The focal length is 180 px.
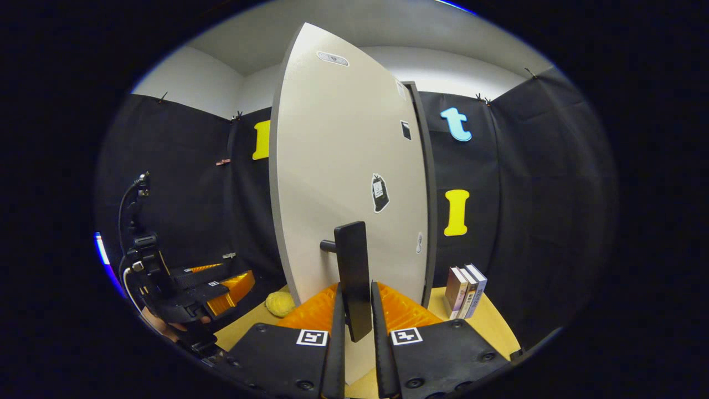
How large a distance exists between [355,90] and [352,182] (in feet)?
0.500

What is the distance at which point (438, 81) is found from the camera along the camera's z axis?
97.3 centimetres

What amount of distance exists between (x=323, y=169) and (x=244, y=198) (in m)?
0.868

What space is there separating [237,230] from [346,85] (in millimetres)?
931

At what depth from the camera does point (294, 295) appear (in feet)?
0.415

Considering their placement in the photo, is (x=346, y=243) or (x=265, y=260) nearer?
(x=346, y=243)

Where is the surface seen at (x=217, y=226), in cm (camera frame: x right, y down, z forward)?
(-75.5, 14.4, 75.8)

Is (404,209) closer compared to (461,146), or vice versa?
(404,209)

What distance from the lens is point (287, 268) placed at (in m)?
0.125

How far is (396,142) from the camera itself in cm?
29.1

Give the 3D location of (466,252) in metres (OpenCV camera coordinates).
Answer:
(0.752, 0.375, 1.006)

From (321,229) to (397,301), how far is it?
3.58 inches

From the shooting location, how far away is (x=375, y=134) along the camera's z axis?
23.4cm

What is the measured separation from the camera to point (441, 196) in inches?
39.75

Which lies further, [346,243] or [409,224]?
[409,224]

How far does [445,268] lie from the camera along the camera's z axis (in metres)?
1.040

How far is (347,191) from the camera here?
0.180 meters

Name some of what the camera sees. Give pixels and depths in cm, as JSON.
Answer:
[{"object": "yellow plush toy", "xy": [279, 302], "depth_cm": 62.7}]
